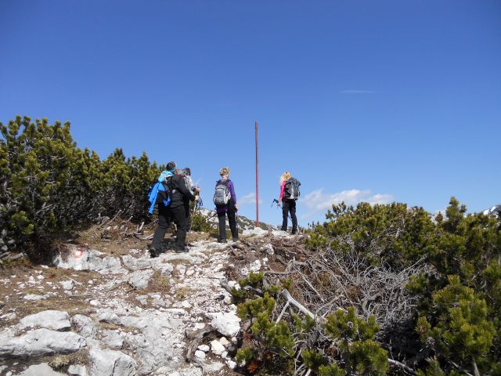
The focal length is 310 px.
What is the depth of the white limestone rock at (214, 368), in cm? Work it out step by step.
Edges: (205, 366), (224, 366)
Actual size ≈ 23.7 cm
Apparent size = 224 - 205 = 19 px
Distance = focal length * actual size / apparent size = 310 * 23.7 / 19 = 386.7 cm
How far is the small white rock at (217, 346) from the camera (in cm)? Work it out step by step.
Edges: (216, 339), (216, 354)
Actual size ≈ 20.1 cm
Apparent size = 354 - 339 = 15 px
Distance = focal length * actual size / apparent size = 310 * 20.1 / 15 = 415.4 cm
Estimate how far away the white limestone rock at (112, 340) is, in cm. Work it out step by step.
Edges: (101, 339), (124, 339)
Actual size ≈ 28.5 cm
Apparent size = 124 - 101 = 23 px
Distance = focal length * actual size / apparent size = 310 * 28.5 / 23 = 384.1 cm
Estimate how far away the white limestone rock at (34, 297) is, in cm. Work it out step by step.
Edges: (23, 297), (46, 298)
Actual size ≈ 35.4 cm
Apparent size = sqrt((46 - 23)^2 + (298 - 297)^2) = 23 px
Distance = focal length * actual size / apparent size = 310 * 35.4 / 23 = 477.1 cm
